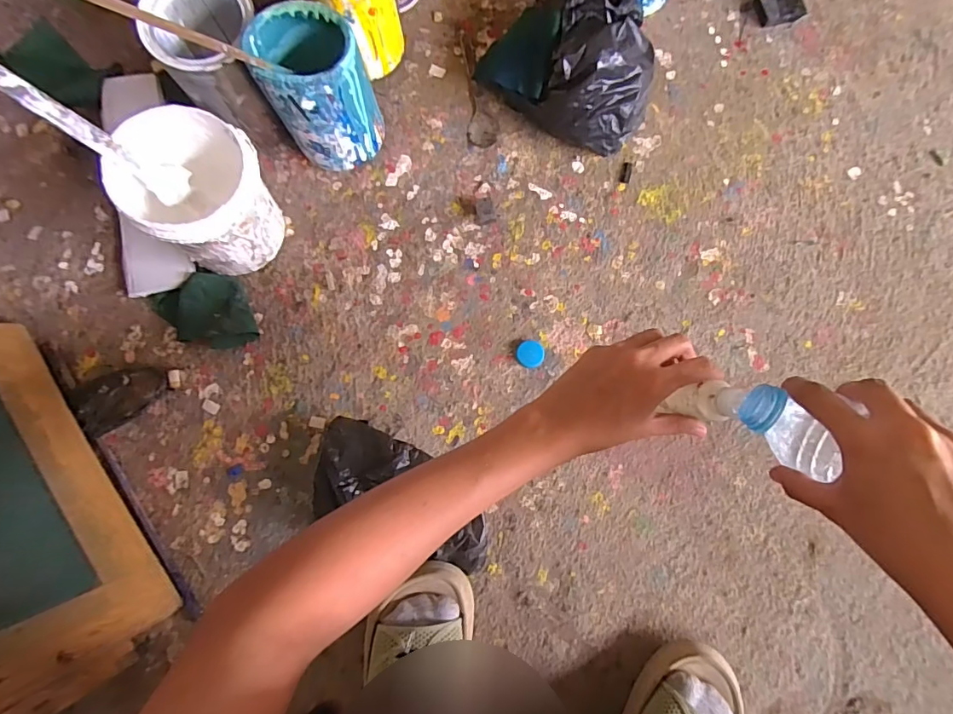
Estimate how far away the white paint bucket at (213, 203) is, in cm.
50.9
